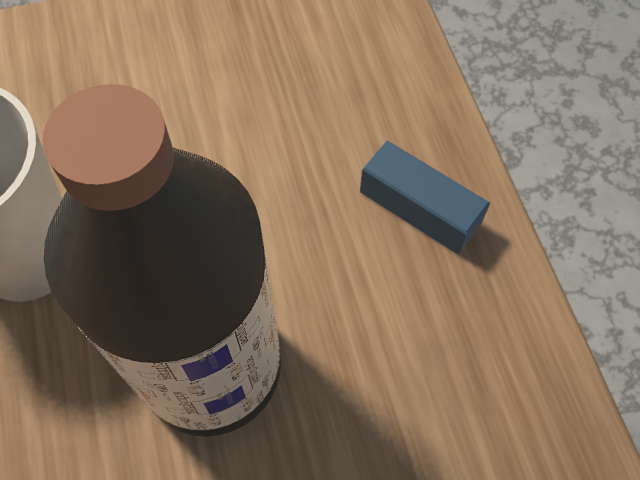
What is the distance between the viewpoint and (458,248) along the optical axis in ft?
1.233

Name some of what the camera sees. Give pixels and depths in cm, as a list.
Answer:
- bottle [160,263]: 20.2 cm

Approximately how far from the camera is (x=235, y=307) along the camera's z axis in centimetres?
22.6

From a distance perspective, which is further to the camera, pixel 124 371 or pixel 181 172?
pixel 124 371

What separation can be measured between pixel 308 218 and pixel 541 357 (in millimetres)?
140

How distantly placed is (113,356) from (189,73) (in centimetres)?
24.2

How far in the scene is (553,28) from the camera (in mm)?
1687

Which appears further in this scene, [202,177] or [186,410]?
[186,410]

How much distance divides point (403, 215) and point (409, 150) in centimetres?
4.6

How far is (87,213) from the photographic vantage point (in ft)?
0.637

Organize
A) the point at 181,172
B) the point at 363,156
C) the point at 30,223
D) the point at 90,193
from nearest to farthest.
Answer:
the point at 90,193, the point at 181,172, the point at 30,223, the point at 363,156

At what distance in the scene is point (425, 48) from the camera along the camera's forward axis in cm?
44.6

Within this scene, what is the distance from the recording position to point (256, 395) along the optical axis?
31.8 centimetres

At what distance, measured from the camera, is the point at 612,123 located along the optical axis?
1.567 meters

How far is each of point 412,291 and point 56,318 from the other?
0.182 meters

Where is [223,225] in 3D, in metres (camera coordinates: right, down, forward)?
(-0.029, -0.004, 0.215)

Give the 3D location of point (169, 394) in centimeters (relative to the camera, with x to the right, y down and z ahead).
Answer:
(-5.7, 5.8, 27.1)

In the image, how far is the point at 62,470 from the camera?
33.3 cm
